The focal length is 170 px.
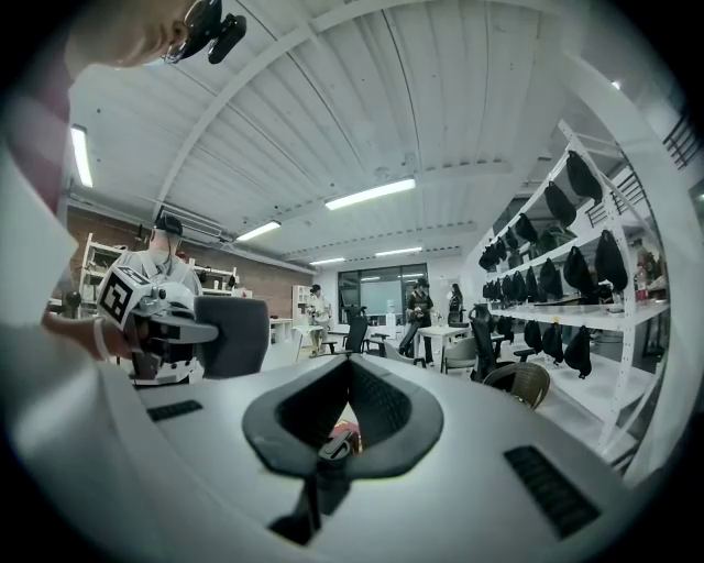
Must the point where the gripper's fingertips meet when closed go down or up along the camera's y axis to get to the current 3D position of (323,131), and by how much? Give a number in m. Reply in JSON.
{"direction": "up", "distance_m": 1.582}

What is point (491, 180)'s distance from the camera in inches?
74.83

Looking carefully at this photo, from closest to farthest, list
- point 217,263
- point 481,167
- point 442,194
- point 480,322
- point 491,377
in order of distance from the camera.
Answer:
point 491,377, point 480,322, point 481,167, point 442,194, point 217,263

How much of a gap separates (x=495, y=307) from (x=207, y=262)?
19.125ft

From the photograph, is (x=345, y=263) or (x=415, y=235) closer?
(x=415, y=235)

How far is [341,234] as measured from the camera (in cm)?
405.6

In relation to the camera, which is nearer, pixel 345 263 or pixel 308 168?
pixel 308 168

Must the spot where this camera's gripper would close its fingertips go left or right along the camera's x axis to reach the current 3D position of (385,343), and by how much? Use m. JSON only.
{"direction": "right", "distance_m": 0.399}

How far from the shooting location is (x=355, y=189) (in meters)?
2.403

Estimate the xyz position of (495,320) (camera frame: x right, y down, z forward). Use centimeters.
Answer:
(177.8, 56.7, 161.5)

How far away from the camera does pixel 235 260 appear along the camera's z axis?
397.6 centimetres

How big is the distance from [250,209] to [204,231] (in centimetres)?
121.5

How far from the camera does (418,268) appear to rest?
447.6 cm

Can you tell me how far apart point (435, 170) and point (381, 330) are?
4248 mm

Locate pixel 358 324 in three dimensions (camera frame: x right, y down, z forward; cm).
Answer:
(9.6, 71.3, 227.7)

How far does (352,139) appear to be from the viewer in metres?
1.530

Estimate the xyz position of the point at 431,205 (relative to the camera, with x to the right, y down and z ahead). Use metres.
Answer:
(1.504, -1.302, 2.776)

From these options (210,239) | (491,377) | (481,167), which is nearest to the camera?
(491,377)

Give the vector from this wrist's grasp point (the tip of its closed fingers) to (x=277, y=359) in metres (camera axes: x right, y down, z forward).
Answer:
(-1.623, 1.822, 3.147)

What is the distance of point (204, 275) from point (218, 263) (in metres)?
1.029

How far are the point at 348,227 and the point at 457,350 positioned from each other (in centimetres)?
310.4

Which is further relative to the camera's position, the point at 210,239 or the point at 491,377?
the point at 210,239

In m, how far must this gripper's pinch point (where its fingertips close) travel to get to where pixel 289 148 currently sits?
2.267

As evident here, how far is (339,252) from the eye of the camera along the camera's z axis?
4570 millimetres

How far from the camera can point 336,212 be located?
10.090ft

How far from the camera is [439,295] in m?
4.441

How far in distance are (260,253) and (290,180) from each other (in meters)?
2.947
